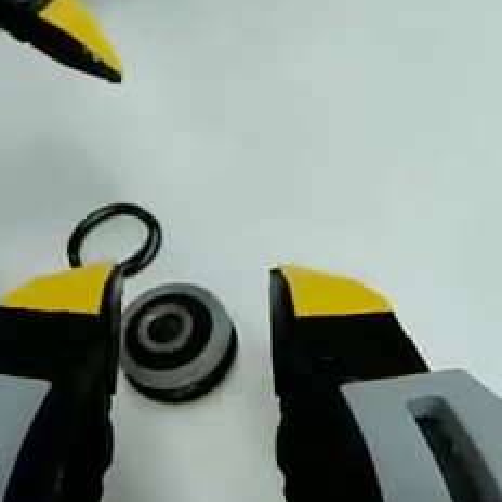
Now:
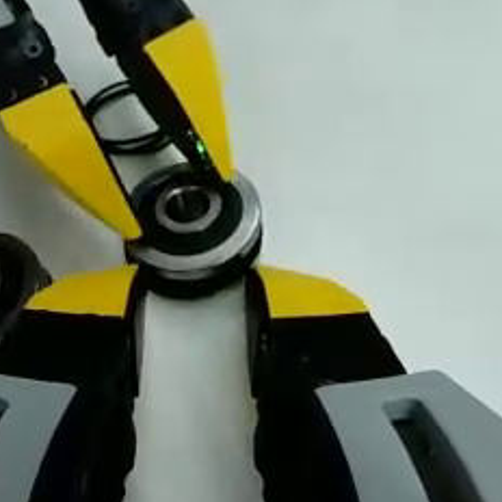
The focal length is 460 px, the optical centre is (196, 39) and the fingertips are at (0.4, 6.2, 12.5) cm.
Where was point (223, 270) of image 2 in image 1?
[203, 384]
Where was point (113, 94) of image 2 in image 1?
[101, 217]
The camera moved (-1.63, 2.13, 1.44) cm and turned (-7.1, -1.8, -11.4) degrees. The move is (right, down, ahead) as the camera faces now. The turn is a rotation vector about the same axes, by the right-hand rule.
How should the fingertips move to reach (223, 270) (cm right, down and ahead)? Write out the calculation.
Match in image 1: (203, 384)
Lens distortion: too large to triangulate
Depth by eye: about 11.5 cm
Right of the camera: about 0.7 cm
Down from the camera: about 6.4 cm
Offset = (right, down, depth) - fingertips = (0.7, 6.4, 11.5) - (0.4, 6.2, 12.5) = (0.3, 0.2, -1.0) cm
Between the fingers? yes
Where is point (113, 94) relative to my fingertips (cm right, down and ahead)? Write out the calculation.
Match in image 1: (101, 217)
Lens distortion: too large to triangulate
Depth by eye: about 20.7 cm
Right of the camera = (x - centre x) * depth / focal length = (113 - 196) * 20.7 / 460 = -3.7 cm
Down from the camera = (y - centre y) * depth / focal length = (94 - 39) * 20.7 / 460 = 2.5 cm
Offset = (right, down, depth) - fingertips = (-3.7, 2.5, 20.7) - (0.4, 6.2, 12.5) = (-4.1, -3.7, 8.2) cm
Between the fingers? no
